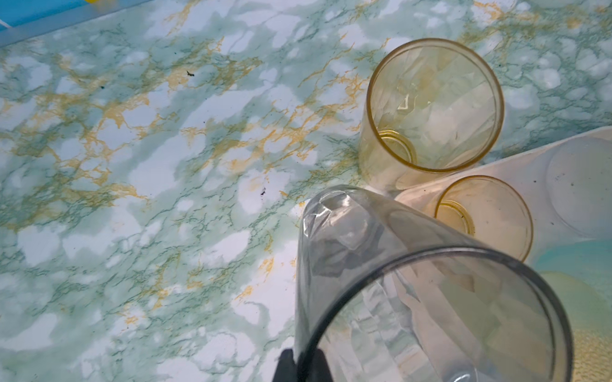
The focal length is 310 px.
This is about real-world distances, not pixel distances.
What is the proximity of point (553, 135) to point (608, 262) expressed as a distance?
0.526 feet

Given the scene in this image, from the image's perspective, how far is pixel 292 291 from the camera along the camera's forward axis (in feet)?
1.028

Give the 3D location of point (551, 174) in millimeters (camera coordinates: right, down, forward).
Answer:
(187, -12, 239)

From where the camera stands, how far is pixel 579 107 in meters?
0.331

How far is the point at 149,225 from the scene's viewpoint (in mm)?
328

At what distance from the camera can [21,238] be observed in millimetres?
330

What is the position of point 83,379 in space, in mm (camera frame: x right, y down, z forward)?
(-223, 176, 306)

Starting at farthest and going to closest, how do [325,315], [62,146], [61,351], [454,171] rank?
[62,146] → [61,351] → [454,171] → [325,315]

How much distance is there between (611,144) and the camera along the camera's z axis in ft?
0.793

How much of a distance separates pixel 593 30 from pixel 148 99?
1.651 feet

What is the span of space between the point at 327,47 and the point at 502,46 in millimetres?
193

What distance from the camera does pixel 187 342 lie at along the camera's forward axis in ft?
1.013

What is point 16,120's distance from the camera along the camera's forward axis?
35.0 cm

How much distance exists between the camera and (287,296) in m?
0.313

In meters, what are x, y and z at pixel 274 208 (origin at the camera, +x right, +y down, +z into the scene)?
(-0.033, 0.017, 0.327)

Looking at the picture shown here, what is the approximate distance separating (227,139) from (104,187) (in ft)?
0.477

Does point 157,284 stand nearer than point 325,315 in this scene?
No

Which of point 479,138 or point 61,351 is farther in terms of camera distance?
point 61,351

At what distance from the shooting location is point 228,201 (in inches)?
12.97

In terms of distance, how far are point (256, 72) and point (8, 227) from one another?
316mm

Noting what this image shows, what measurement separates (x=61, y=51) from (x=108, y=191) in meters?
0.176

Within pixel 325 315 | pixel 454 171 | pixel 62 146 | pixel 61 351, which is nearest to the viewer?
pixel 325 315

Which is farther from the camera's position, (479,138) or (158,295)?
(158,295)
